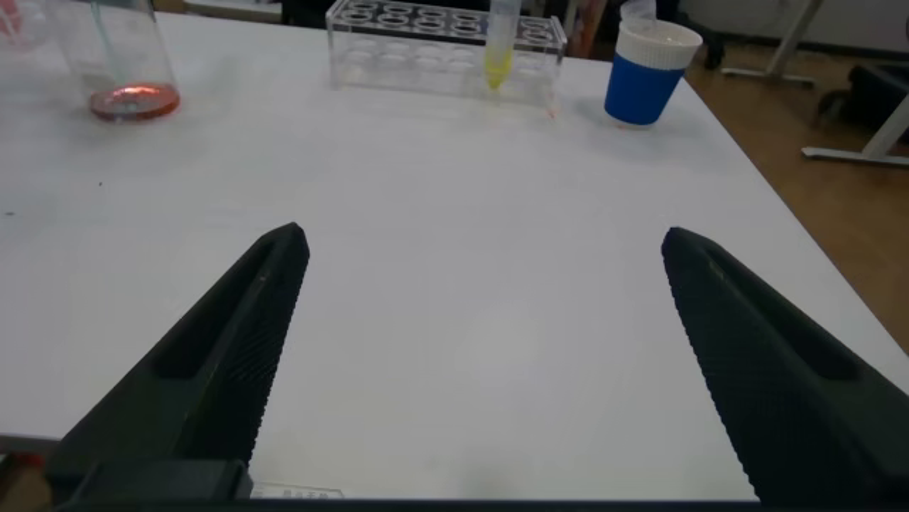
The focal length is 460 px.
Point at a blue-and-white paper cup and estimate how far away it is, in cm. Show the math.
Pixel: (658, 47)
Opposite edges: (612, 65), (679, 78)
Size in the image = √((679 - 612)² + (78 - 65)²) = 68 px
Actual size ≈ 6.5 cm
Distance from the camera = focal length × actual size / size in the image = 460 × 6.5 / 68 = 44.0 cm
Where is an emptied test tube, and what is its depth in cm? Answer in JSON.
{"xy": [500, 44], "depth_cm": 45.8}
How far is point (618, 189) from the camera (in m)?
0.40
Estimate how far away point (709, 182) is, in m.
0.42
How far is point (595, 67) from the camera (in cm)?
60.2
